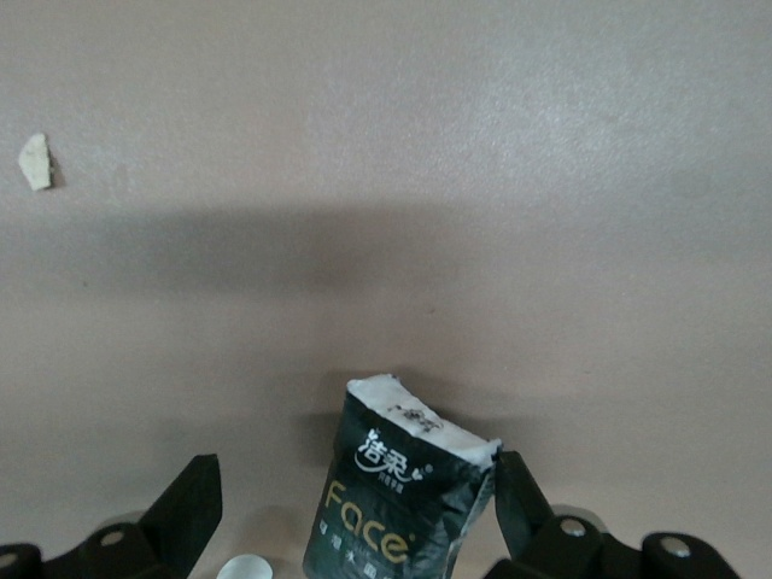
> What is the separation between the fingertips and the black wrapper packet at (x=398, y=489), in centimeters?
3.5 centimeters, roughly.
